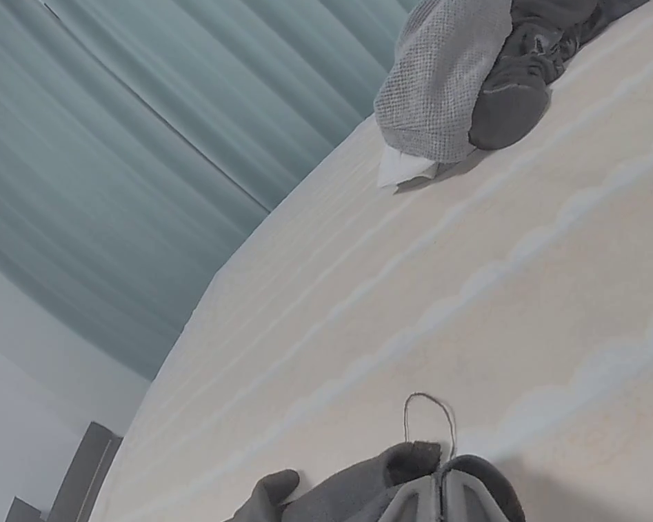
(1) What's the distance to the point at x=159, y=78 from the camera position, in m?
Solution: 1.453 m.
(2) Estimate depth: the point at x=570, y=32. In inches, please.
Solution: 9.5 in.
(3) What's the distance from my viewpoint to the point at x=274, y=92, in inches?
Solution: 56.6 in.
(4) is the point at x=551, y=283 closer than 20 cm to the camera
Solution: Yes.
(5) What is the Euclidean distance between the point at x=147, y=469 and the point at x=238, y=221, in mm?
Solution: 1370 mm.
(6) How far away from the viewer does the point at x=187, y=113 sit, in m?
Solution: 1.520 m.
